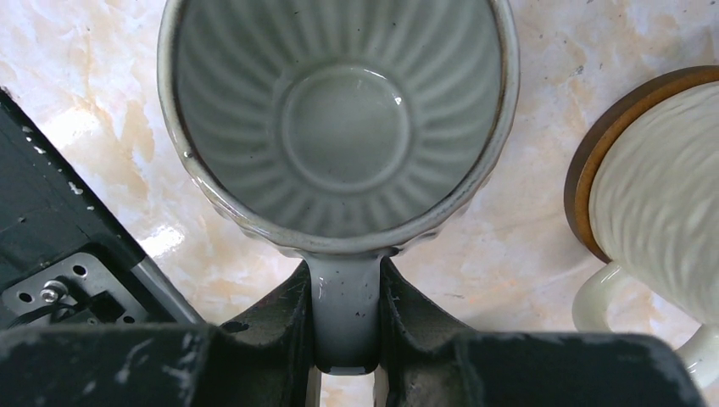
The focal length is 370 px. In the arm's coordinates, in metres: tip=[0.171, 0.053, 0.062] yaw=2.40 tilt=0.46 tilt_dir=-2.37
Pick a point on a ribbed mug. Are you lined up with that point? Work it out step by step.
Ribbed mug: at (340, 110)
Where the gripper would land: (349, 256)
Offset right in the image ≈ -0.003 m
Offset up in the image ≈ 0.053 m
Image right, in the arm's axes = (cos(yaw), sin(yaw)) = (cos(2.40), sin(2.40)) = (-0.737, 0.675)
Image up, in the arm's axes = (-sin(yaw), cos(yaw)) = (-0.675, -0.737)
Move = offset right * image right + offset up * image up = -0.003 * (-0.737, 0.675) + 0.053 * (-0.675, -0.737) = (-0.034, -0.041) m
Goal = tip + move = (0.171, 0.053) + (-0.034, -0.041) = (0.137, 0.012) m
Length of the move = sqrt((-0.034)^2 + (-0.041)^2) = 0.053 m
Lined up (within 0.02 m)? 0.053 >= 0.02, so no
